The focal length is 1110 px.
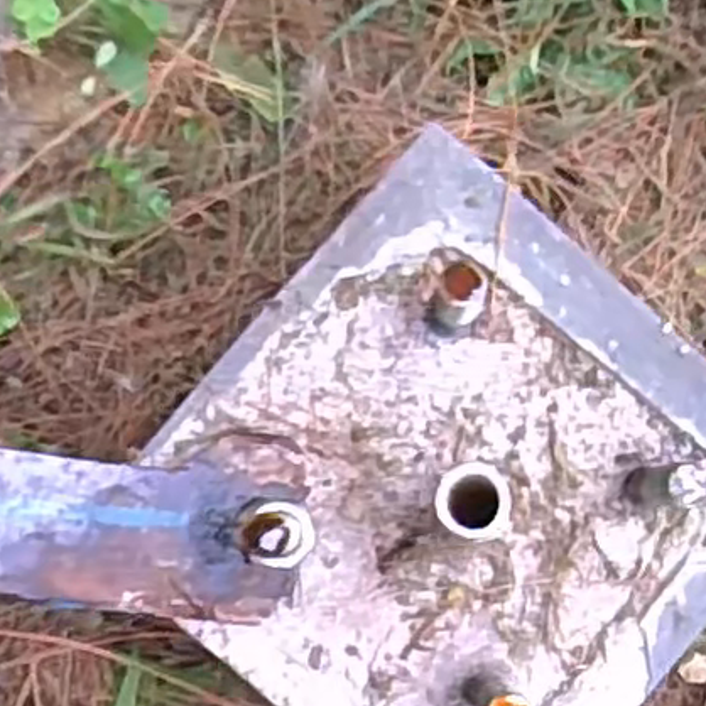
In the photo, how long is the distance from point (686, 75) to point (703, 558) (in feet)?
0.831

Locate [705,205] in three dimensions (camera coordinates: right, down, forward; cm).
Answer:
(17.5, -7.2, 54.9)

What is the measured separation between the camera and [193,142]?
0.534 meters

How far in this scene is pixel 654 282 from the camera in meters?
0.546

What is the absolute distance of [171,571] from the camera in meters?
0.385

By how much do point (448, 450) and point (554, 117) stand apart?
0.620ft

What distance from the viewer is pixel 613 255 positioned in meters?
0.542

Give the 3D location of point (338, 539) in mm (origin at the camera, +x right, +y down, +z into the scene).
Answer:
(-5, 69, 404)

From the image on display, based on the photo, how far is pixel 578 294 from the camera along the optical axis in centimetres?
41.4

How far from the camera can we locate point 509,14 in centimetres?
50.9

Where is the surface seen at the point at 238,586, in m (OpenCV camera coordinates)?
(-0.040, 0.083, 0.387)

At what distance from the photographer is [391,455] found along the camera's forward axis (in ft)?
1.343

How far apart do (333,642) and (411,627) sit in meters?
0.029

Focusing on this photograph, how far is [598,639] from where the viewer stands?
0.400 m

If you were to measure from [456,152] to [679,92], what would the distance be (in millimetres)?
178

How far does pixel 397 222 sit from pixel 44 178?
0.192m

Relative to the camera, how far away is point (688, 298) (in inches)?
21.71
